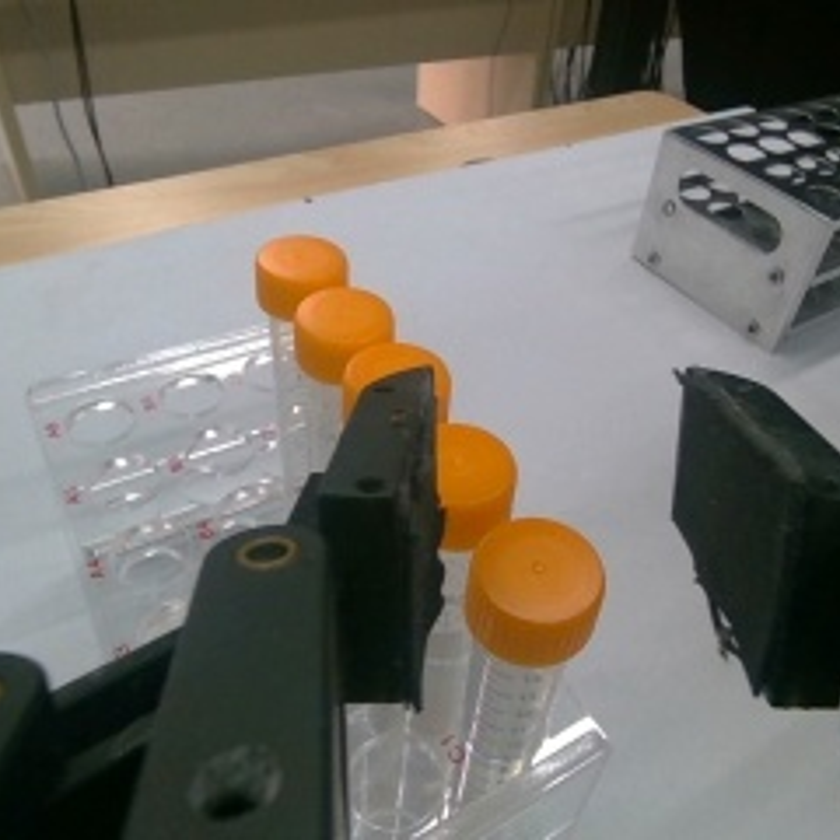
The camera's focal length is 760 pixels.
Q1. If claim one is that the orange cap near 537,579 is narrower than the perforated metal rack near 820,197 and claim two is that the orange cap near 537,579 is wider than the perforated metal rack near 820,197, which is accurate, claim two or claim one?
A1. Claim one

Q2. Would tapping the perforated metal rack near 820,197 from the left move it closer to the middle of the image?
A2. No

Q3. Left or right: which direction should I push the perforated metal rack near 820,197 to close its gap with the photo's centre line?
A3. Left

